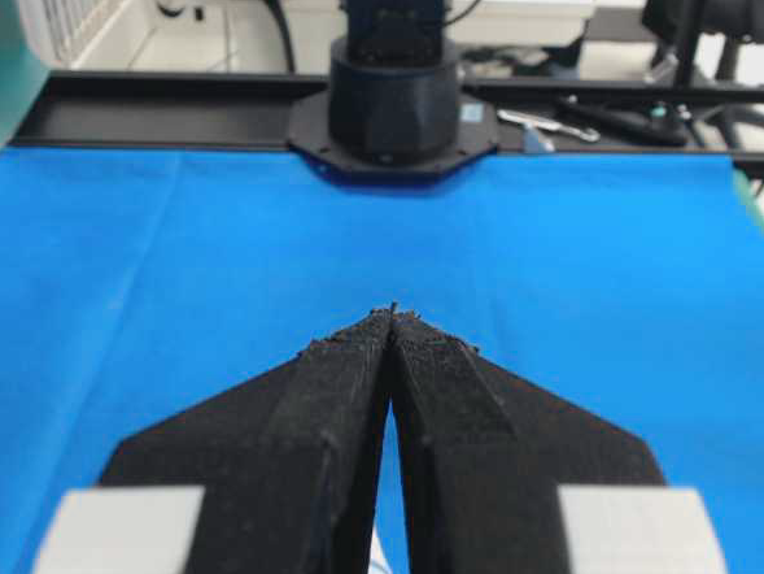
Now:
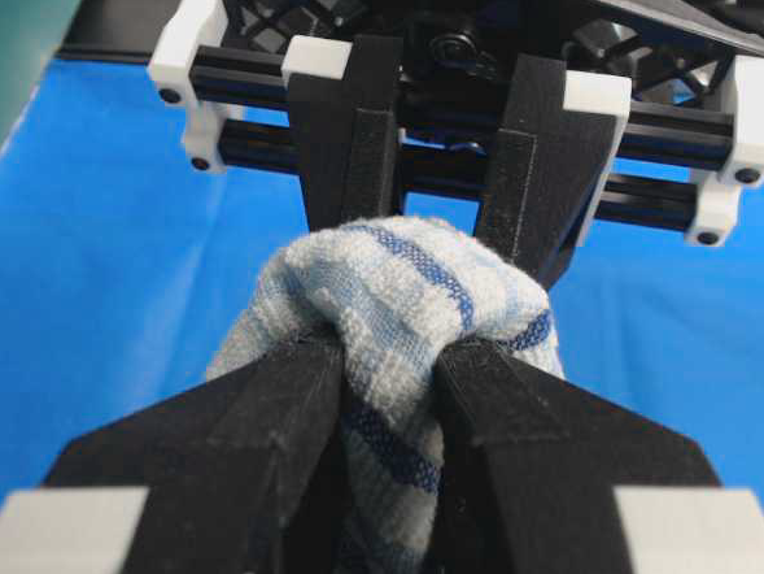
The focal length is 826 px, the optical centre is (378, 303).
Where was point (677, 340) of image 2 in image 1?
[535, 315]
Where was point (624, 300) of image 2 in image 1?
[491, 291]
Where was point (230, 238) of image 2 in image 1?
[160, 263]
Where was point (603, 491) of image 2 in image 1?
on the gripper
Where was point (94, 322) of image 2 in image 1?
[40, 323]
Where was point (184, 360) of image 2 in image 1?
[121, 345]
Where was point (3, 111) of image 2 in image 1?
out of view
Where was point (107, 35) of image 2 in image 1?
[55, 131]
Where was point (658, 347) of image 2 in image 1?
[520, 320]
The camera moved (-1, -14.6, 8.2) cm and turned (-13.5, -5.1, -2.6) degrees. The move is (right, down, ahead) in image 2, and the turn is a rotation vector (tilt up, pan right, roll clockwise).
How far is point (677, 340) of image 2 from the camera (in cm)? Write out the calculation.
Match in image 1: (535, 315)
Lens distortion: small
With the camera's turn undone = (535, 315) rotated by (13.5, 5.1, 2.6) degrees = (622, 125)
Disparity in y = 125 - 340 = -215 px
Pixels from centre = 125 - 303 = -178 px
Depth = (focal length * move down - pixels from centre * move ahead) / disparity = (826 * (-14.6) - (-178) * 8.2) / (-215) = (-12059.6 - (-1459.6)) / (-215) = -10600 / (-215) = 49.3 cm
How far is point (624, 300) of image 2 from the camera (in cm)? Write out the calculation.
Match in image 1: (491, 291)
Lens distortion: small
With the camera's turn undone = (491, 291) rotated by (13.5, 5.1, 2.6) degrees = (577, 97)
Disparity in y = 97 - 300 = -203 px
Pixels from centre = 97 - 303 = -206 px
Depth = (focal length * move down - pixels from centre * move ahead) / disparity = (826 * (-14.6) - (-206) * 8.2) / (-203) = (-12059.6 - (-1689.2)) / (-203) = -10370.4 / (-203) = 51.1 cm
